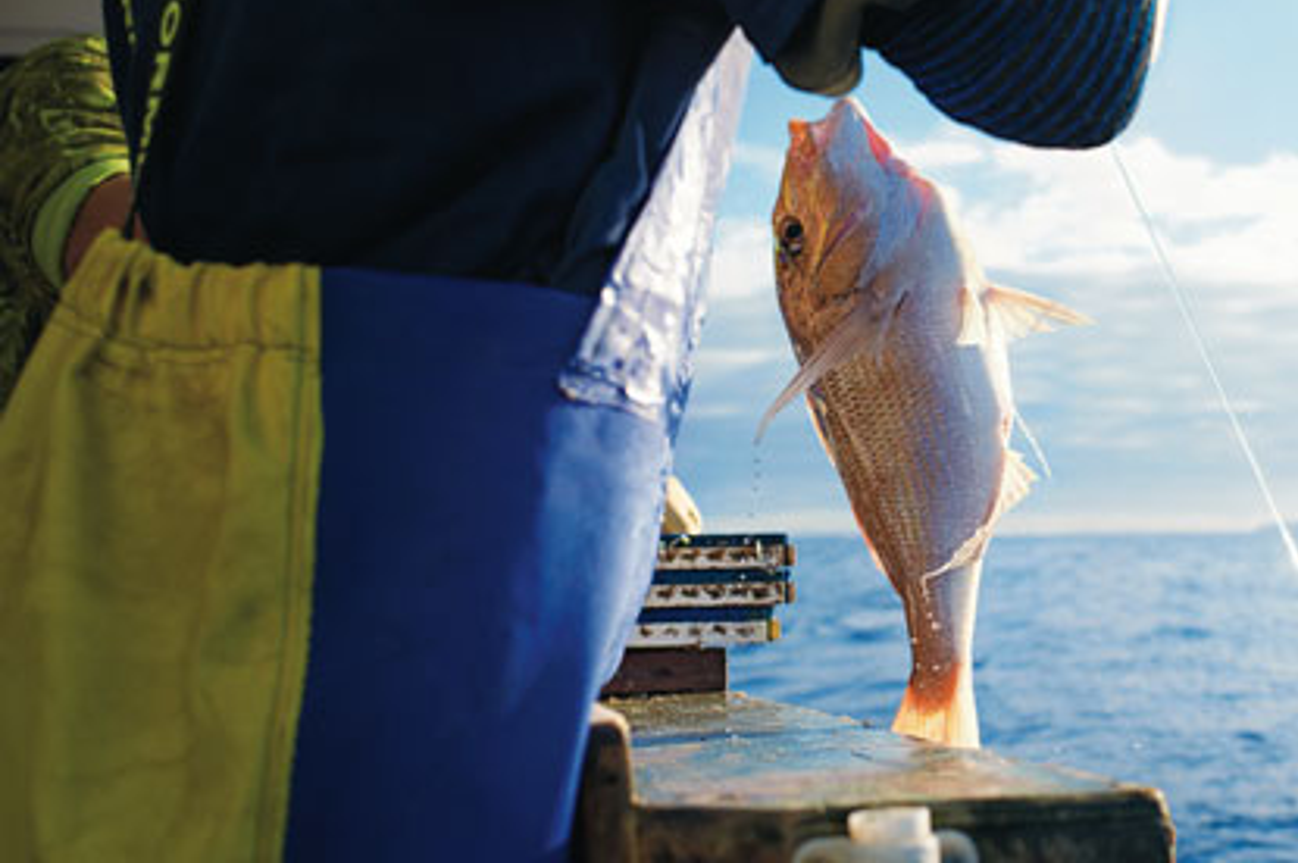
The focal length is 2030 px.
Say the depth of pixel [14, 257].
=> 40.7 inches
From this vantage point, how far off is the pectoral fin at [839, 348]?
=> 51.7 inches
What is the true 3D distance from the pectoral fin at [839, 348] to pixel [14, 257]?
=> 20.4 inches
What's the distance from my viewpoint to pixel [527, 520]?
=> 29.8 inches
